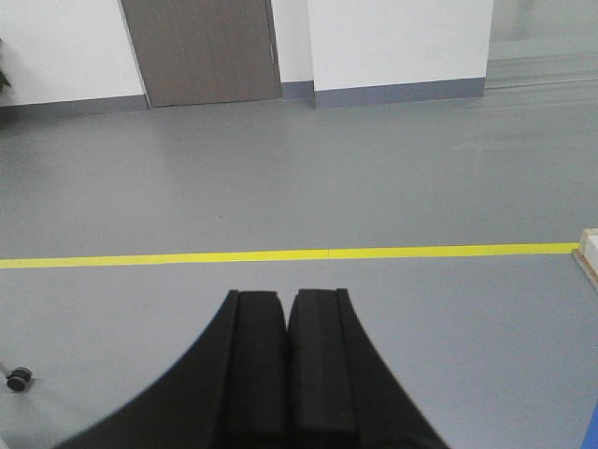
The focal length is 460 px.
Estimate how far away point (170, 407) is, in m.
0.087
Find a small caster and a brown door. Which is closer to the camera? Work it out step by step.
Small caster: pixel (16, 379), depth ≈ 120.4 cm
Brown door: pixel (201, 49), depth ≈ 292.2 cm
Comparison: 120.4 < 292.2
Closer: small caster
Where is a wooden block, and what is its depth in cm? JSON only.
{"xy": [589, 253], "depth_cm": 135.1}
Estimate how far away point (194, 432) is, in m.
0.080
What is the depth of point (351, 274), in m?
1.465
